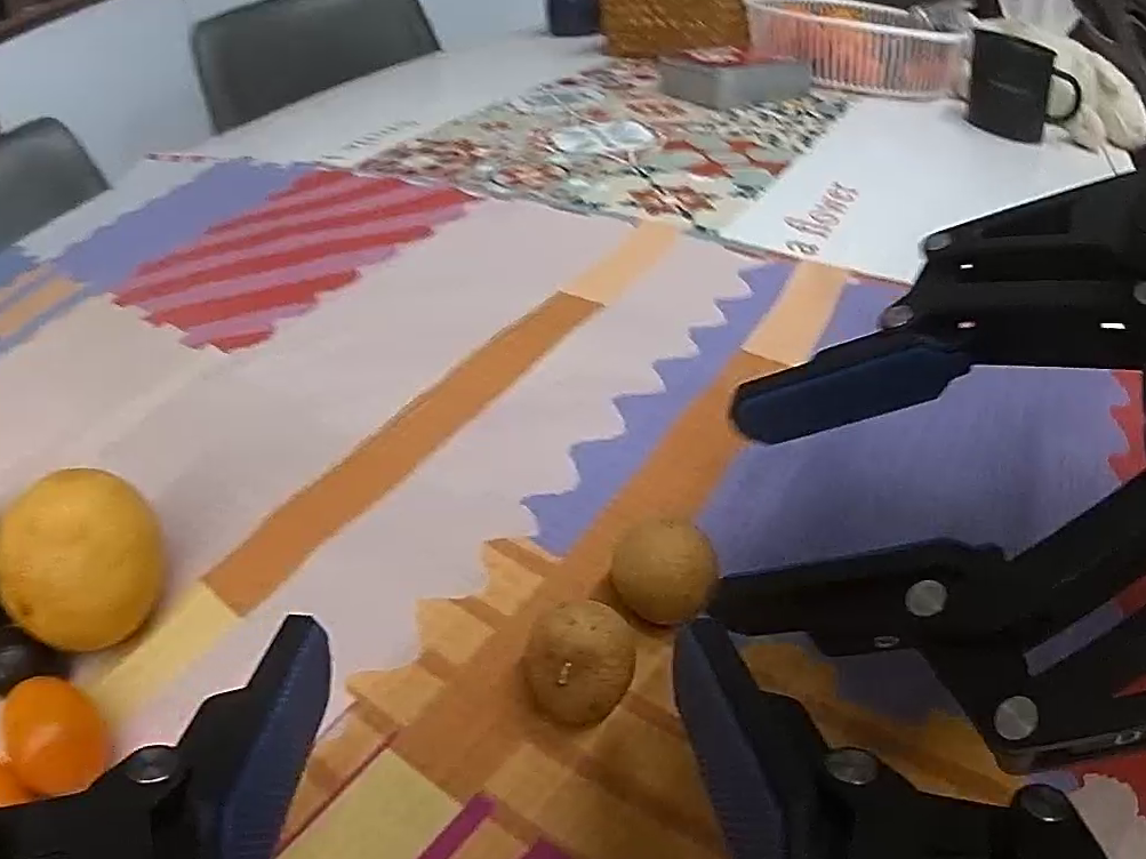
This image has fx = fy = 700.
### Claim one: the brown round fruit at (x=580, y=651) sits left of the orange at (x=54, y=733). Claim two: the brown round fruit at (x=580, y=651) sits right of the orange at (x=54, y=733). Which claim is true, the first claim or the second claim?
The second claim.

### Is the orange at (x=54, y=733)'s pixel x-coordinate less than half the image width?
Yes.

